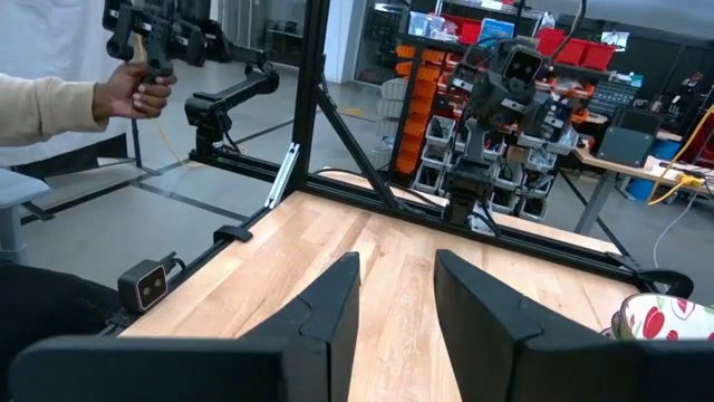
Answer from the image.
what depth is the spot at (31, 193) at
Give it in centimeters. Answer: 80.3 centimeters, roughly.
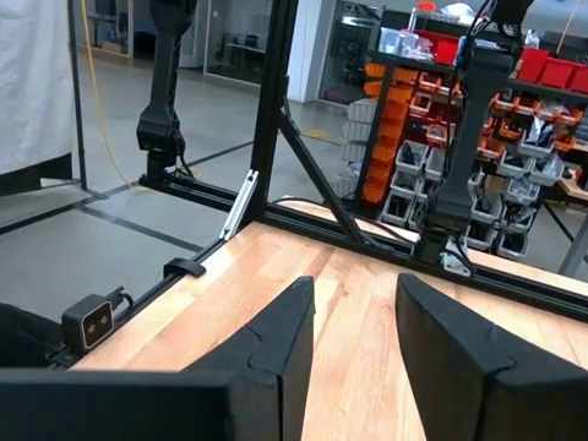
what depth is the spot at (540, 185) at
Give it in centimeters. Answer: 238.5 centimeters, roughly.
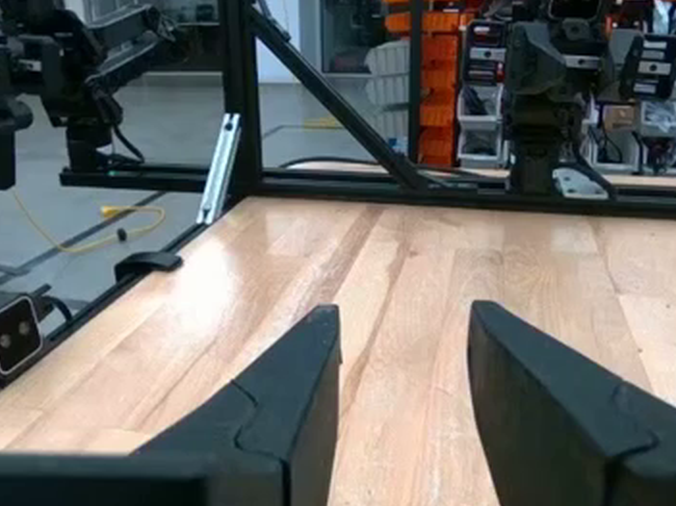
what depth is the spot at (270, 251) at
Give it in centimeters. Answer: 67.1 centimeters, roughly.
